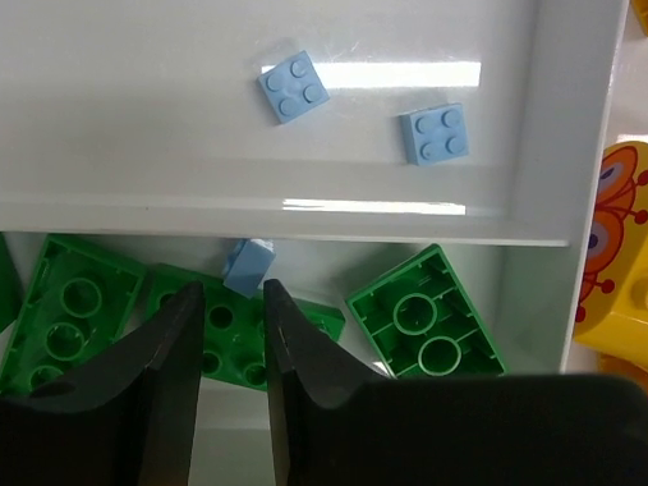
> If you swept your gaze across the photo from one side edge to the other, which edge, left or right, should you start from to reach the tray at pixel (96,94) as early as possible?
left
> Where should a highlight box go to cover the tray at pixel (96,94), left or right?
left
